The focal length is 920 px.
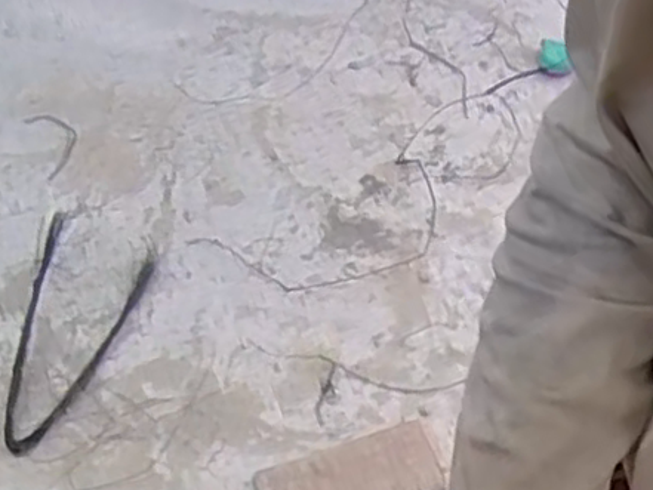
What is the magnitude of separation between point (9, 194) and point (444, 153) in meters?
0.874

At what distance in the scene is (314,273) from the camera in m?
1.712

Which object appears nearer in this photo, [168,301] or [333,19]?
[168,301]

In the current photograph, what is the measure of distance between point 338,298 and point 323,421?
0.804ft

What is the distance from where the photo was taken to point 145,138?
1905 millimetres

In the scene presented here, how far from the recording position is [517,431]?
39.4cm

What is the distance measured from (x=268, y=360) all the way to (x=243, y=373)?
0.166ft

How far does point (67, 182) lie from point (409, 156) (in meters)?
0.692

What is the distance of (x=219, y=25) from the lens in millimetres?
2127

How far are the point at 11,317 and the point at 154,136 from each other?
48.5 cm

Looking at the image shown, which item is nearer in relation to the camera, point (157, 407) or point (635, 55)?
point (635, 55)

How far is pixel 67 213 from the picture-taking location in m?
1.779

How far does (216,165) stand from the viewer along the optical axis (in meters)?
1.878

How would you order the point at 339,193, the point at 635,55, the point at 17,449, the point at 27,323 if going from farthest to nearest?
the point at 339,193 → the point at 27,323 → the point at 17,449 → the point at 635,55

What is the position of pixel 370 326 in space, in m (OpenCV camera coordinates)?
(0.080, 0.146, 1.649)

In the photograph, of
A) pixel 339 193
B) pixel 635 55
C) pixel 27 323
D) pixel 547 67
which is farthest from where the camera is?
pixel 547 67

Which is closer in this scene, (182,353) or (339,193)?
(182,353)

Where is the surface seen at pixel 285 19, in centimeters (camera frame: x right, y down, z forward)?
(-9.6, -52.3, 214.5)

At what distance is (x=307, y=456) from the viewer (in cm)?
149.3

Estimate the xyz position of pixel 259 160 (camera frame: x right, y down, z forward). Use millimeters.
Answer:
(-137, -173, 1889)

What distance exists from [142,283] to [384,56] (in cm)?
78.0

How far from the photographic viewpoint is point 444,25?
213.4 cm

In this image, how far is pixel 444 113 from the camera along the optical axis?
1.964 metres
